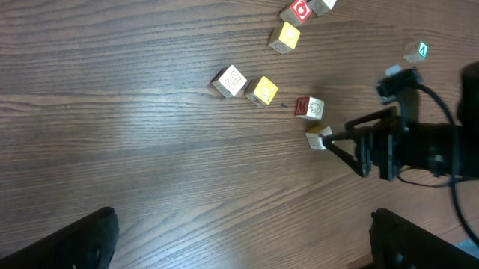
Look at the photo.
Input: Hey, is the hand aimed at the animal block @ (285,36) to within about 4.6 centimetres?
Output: No.
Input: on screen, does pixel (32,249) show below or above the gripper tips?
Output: Below.
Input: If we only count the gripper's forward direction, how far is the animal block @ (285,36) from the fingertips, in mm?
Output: Around 303 millimetres.
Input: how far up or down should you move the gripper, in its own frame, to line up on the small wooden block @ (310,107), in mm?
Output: Down: 53 millimetres.
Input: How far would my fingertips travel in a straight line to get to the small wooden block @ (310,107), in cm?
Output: Around 30.6 centimetres.
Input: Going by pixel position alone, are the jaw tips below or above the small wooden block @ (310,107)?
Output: Below.
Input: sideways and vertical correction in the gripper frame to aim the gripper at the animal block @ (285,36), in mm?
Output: Right: 64 millimetres; up: 46 millimetres.
